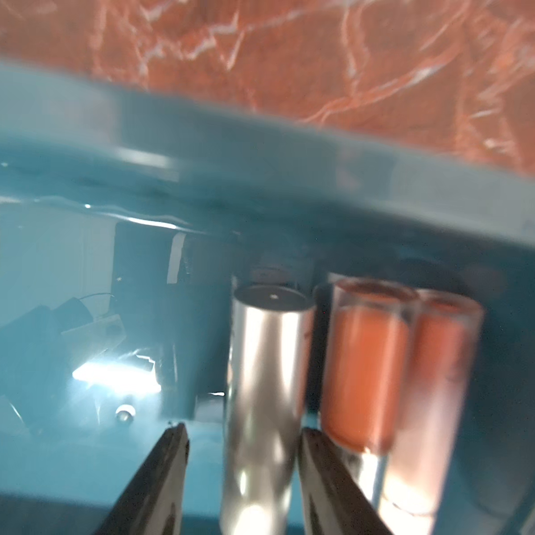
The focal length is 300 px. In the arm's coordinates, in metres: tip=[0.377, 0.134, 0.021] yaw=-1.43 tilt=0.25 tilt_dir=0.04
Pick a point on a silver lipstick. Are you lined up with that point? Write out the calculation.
Silver lipstick: pixel (266, 371)
Spot straight below the gripper: (242, 439)
Offset right in the picture ≈ 0.005 m
Offset up in the picture ≈ 0.029 m
Picture right, in the arm's axes = (cos(yaw), sin(yaw)) = (cos(-1.43), sin(-1.43)) = (0.140, -0.990)
Picture up, in the arm's axes = (-sin(yaw), cos(yaw)) = (0.990, 0.140)
Move = offset right × picture right + offset up × picture up = 0.005 × (0.140, -0.990) + 0.029 × (0.990, 0.140) = (0.029, -0.001) m
Target = tip + move = (0.377, 0.134) + (0.029, -0.001) = (0.406, 0.133) m
Distance to move = √(0.029² + (-0.001)²) = 0.029 m
Lined up (within 0.02 m)? 0.029 ≥ 0.02, so no
